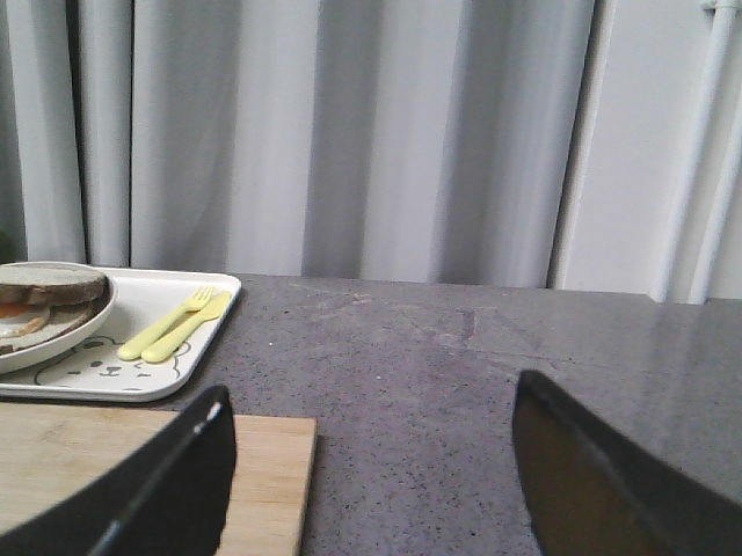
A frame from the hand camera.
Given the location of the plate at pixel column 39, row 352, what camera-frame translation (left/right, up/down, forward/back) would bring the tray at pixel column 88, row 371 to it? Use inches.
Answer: 1.2 to the left, 0.7 up, 0.7 back
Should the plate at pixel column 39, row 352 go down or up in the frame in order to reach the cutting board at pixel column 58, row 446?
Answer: down
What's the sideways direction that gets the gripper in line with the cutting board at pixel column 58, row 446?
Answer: left
